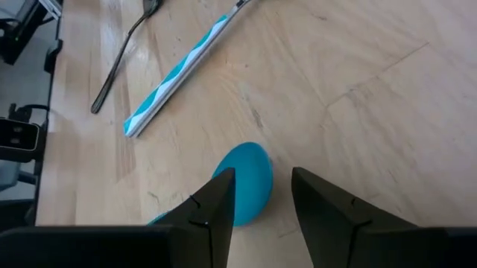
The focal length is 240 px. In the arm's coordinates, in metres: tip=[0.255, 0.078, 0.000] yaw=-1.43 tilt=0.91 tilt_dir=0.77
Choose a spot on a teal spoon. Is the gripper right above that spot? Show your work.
Teal spoon: at (244, 184)
Going straight down, the gripper lands at: (262, 175)
Error right in the image: about -0.010 m
Error up in the image: about -0.004 m
Image right, in the arm's axes = (cos(yaw), sin(yaw)) = (cos(-1.43), sin(-1.43)) = (0.140, -0.990)
Image up, in the arm's axes = (-sin(yaw), cos(yaw)) = (0.990, 0.140)
Move = error right * image right + error up * image up = -0.010 * (0.140, -0.990) + (-0.004) * (0.990, 0.140) = (-0.005, 0.009) m
Goal = tip + move = (0.255, 0.078) + (-0.005, 0.009) = (0.250, 0.087) m
Length of the move = sqrt((-0.005)^2 + 0.009^2) = 0.010 m
Lined up (within 0.02 m)? 0.010 < 0.02, so yes
